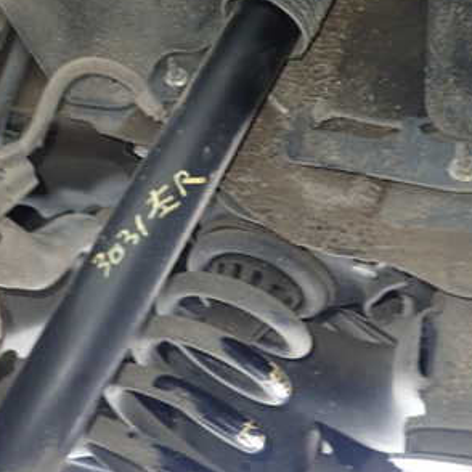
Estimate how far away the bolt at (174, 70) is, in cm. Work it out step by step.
Endpoints: (176, 56), (176, 88)
Actual size ≈ 2.5 cm
Apparent size = 88 - 56 = 32 px
Focal length ≈ 700 px
Distance = focal length · actual size / apparent size = 700 · 2.5 / 32 = 54.7 cm
